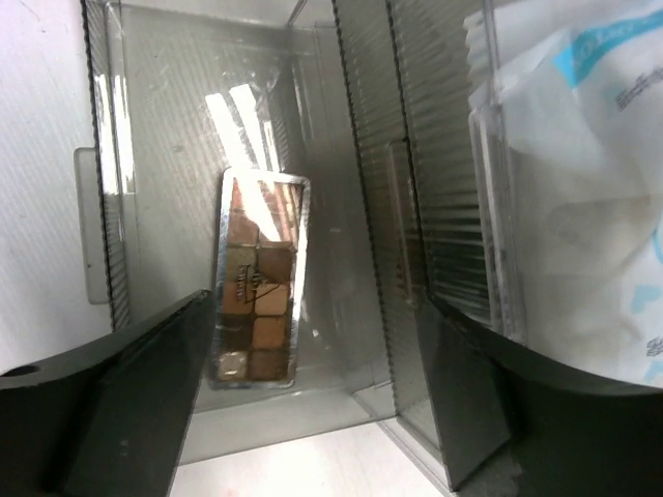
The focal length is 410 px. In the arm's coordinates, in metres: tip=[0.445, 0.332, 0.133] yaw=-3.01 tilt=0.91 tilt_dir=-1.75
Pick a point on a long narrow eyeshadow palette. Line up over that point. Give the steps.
Long narrow eyeshadow palette: pixel (260, 281)
Where the gripper would land: (260, 275)
Error right in the picture ≈ 0.000 m
Error up in the picture ≈ -0.003 m
Picture right, in the arm's axes = (cos(yaw), sin(yaw)) = (cos(-3.01), sin(-3.01)) = (-0.991, -0.131)
Picture up, in the arm's axes = (-sin(yaw), cos(yaw)) = (0.131, -0.991)
Move = error right × picture right + error up × picture up = 0.000 × (-0.991, -0.131) + (-0.003) × (0.131, -0.991) = (0.000, 0.003) m
New position = tip + move = (0.445, 0.332) + (0.000, 0.003) = (0.445, 0.335) m
Length of the move = √(0.000² + 0.003²) = 0.003 m
Already lined up (within 0.02 m)? 0.003 < 0.02, so yes
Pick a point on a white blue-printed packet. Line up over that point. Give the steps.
White blue-printed packet: pixel (580, 176)
Where the gripper would land: (260, 275)
Error right in the picture ≈ 0.051 m
Error up in the picture ≈ 0.040 m
Picture right, in the arm's axes = (cos(yaw), sin(yaw)) = (cos(-3.01), sin(-3.01)) = (-0.991, -0.131)
Picture up, in the arm's axes = (-sin(yaw), cos(yaw)) = (0.131, -0.991)
Move = error right × picture right + error up × picture up = 0.051 × (-0.991, -0.131) + 0.040 × (0.131, -0.991) = (-0.045, -0.046) m
New position = tip + move = (0.445, 0.332) + (-0.045, -0.046) = (0.400, 0.286) m
Length of the move = √((-0.045)² + (-0.046)²) = 0.064 m
Already lined up (within 0.02 m)? 0.064 ≥ 0.02, so no
